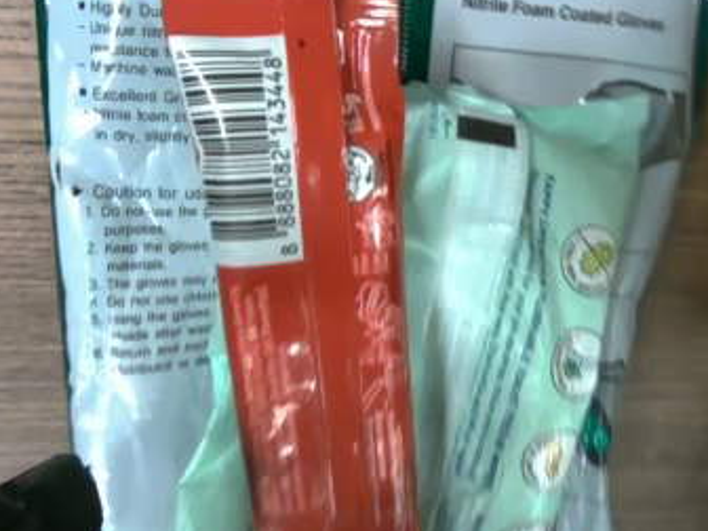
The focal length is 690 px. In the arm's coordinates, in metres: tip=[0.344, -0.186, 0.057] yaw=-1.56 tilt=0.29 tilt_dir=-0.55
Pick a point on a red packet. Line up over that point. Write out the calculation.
Red packet: at (251, 30)
Going straight down, the gripper lands at: (425, 401)
Gap right in the picture ≈ -0.026 m
Gap up in the picture ≈ 0.062 m
Picture right, in the arm's axes = (cos(yaw), sin(yaw)) = (cos(-1.56), sin(-1.56)) = (0.011, -1.000)
Picture up, in the arm's axes = (-sin(yaw), cos(yaw)) = (1.000, 0.011)
Move = gap right · picture right + gap up · picture up = -0.026 · (0.011, -1.000) + 0.062 · (1.000, 0.011) = (0.062, 0.027) m
Goal = tip + move = (0.344, -0.186) + (0.062, 0.027) = (0.406, -0.159) m
Length of the move = √(0.062² + 0.027²) = 0.068 m
Lined up already (within 0.02 m)? 0.068 ≥ 0.02, so no
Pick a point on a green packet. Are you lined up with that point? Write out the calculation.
Green packet: at (519, 171)
Going straight down, the gripper lands at: (425, 401)
Gap right in the picture ≈ 0.016 m
Gap up in the picture ≈ 0.042 m
Picture right, in the arm's axes = (cos(yaw), sin(yaw)) = (cos(-1.56), sin(-1.56)) = (0.011, -1.000)
Picture up, in the arm's axes = (-sin(yaw), cos(yaw)) = (1.000, 0.011)
Move = gap right · picture right + gap up · picture up = 0.016 · (0.011, -1.000) + 0.042 · (1.000, 0.011) = (0.042, -0.016) m
Goal = tip + move = (0.344, -0.186) + (0.042, -0.016) = (0.386, -0.202) m
Length of the move = √(0.042² + (-0.016)²) = 0.045 m
Lined up (within 0.02 m)? 0.045 ≥ 0.02, so no
